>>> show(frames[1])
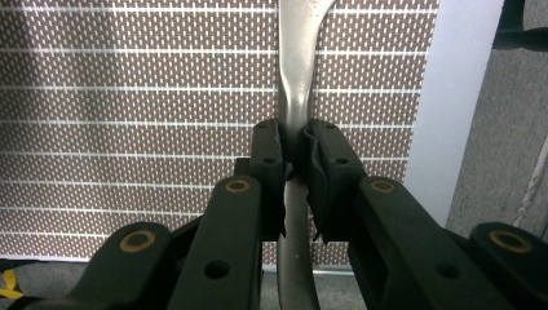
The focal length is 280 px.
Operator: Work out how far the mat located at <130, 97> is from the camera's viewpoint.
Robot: It's about 0.105 metres away.
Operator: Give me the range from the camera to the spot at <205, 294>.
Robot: Somewhere near 0.046 metres.
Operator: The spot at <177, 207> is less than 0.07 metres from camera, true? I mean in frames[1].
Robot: no
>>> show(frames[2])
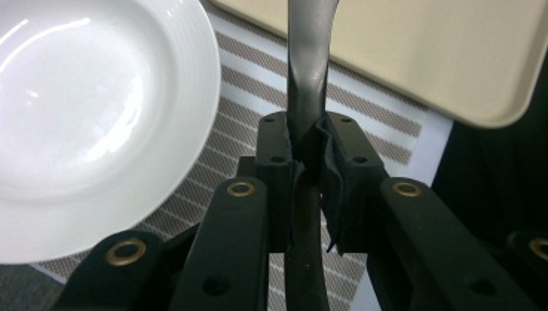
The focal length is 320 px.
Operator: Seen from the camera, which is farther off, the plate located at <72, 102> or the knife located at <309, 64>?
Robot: Looks like the plate.
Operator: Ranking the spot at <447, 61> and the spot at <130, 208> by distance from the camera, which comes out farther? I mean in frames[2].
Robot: the spot at <447, 61>
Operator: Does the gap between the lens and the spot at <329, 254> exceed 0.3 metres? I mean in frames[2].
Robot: no
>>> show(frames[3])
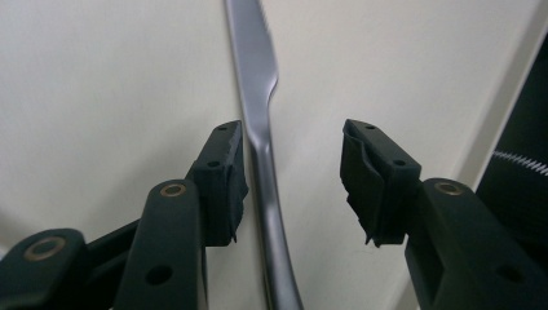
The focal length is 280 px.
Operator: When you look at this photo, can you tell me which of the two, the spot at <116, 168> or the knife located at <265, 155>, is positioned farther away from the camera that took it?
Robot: Probably the knife located at <265, 155>.
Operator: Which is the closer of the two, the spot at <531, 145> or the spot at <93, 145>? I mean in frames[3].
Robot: The spot at <93, 145> is in front.
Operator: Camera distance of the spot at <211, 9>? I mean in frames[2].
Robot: Estimated at 0.253 metres.
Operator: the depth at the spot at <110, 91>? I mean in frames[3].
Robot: About 0.124 metres from the camera.
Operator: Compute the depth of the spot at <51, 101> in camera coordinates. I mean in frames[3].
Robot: Roughly 0.116 metres.
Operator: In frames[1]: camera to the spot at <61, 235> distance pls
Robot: About 0.129 metres.
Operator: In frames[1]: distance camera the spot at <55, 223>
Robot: The camera is 0.127 metres from the spot at <55, 223>.
